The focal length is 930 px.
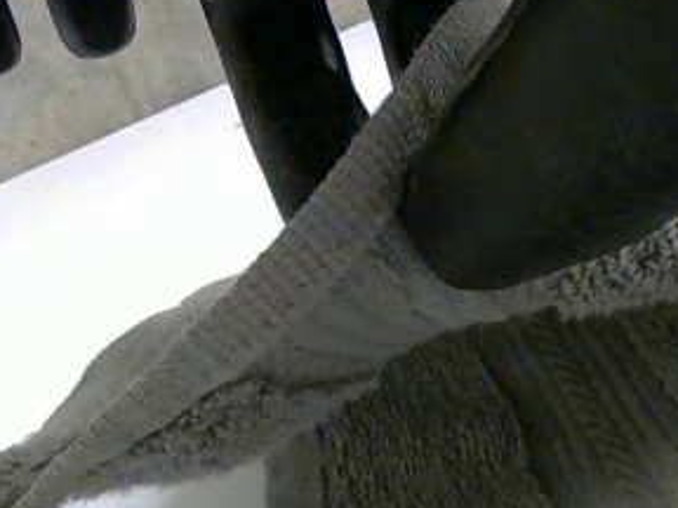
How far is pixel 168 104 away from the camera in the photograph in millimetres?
724

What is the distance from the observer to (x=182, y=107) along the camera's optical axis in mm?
712

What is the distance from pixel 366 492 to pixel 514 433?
0.039 metres

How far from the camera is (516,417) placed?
229mm

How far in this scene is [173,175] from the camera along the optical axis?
0.562m

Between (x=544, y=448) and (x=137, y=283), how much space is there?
254 mm

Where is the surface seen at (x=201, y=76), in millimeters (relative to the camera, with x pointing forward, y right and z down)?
(733, -106, -137)

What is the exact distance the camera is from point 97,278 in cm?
44.2

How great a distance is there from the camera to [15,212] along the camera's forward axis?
23.29 inches

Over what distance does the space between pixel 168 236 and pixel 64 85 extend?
0.866 ft

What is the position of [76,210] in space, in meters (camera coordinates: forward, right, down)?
(0.557, -0.155, -0.025)

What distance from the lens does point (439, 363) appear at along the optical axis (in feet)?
0.841

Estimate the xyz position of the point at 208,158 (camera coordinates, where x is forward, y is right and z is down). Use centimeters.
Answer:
(57.1, -7.9, -5.7)

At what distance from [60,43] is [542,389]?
21.22 inches

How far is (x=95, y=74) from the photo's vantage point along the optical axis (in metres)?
0.691

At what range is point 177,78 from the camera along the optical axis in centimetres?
72.4
